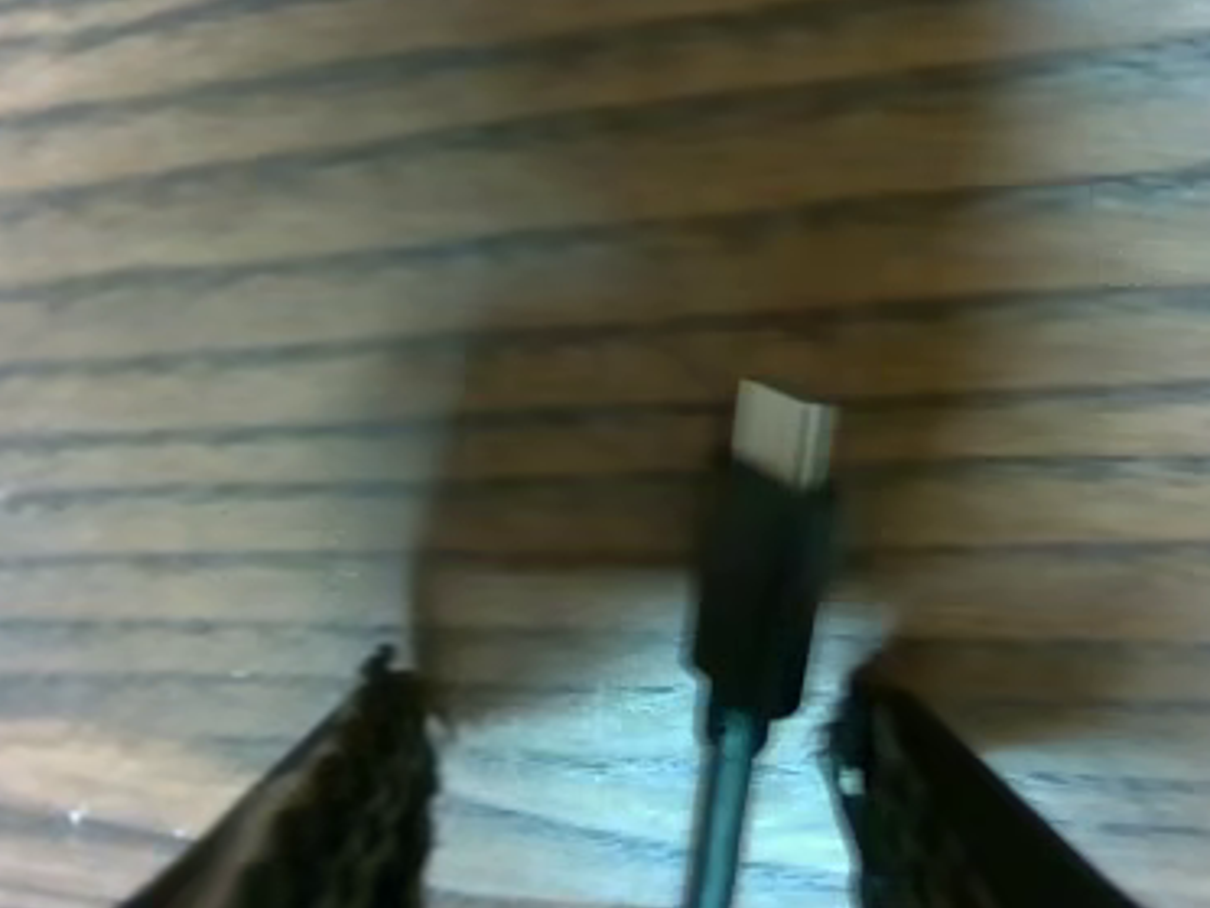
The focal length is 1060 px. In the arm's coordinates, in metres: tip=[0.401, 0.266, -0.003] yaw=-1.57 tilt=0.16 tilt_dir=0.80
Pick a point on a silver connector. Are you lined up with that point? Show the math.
Silver connector: pixel (779, 421)
Going straight down, the gripper lands at: (669, 699)
Error right in the image: about 0.009 m
Error up in the image: about 0.029 m
Image right, in the arm's axes = (cos(yaw), sin(yaw)) = (cos(-1.57), sin(-1.57)) = (0.001, -1.000)
Image up, in the arm's axes = (-sin(yaw), cos(yaw)) = (1.000, 0.001)
Move = error right * image right + error up * image up = 0.009 * (0.001, -1.000) + 0.029 * (1.000, 0.001) = (0.029, -0.009) m
Goal = tip + move = (0.401, 0.266) + (0.029, -0.009) = (0.430, 0.257) m
Length of the move = sqrt(0.029^2 + (-0.009)^2) = 0.030 m
Lined up (within 0.02 m)? 0.030 >= 0.02, so no
